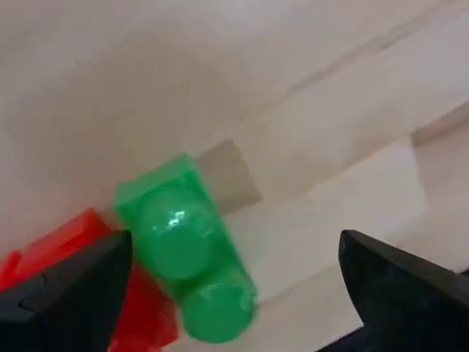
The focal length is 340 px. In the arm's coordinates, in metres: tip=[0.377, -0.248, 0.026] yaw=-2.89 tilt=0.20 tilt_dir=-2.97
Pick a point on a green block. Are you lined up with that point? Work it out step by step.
Green block: pixel (183, 248)
Going straight down, the gripper lands at: (216, 204)
Offset right in the picture ≈ -0.019 m
Offset up in the picture ≈ 0.002 m
Picture right, in the arm's axes = (cos(yaw), sin(yaw)) = (cos(-2.89), sin(-2.89)) = (-0.969, -0.249)
Picture up, in the arm's axes = (-sin(yaw), cos(yaw)) = (0.249, -0.969)
Move = offset right · picture right + offset up · picture up = -0.019 · (-0.969, -0.249) + 0.002 · (0.249, -0.969) = (0.019, 0.003) m
Goal = tip + move = (0.377, -0.248) + (0.019, 0.003) = (0.396, -0.245) m
Length of the move = √(0.019² + 0.003²) = 0.019 m
Lined up (within 0.02 m)? 0.019 < 0.02, so yes
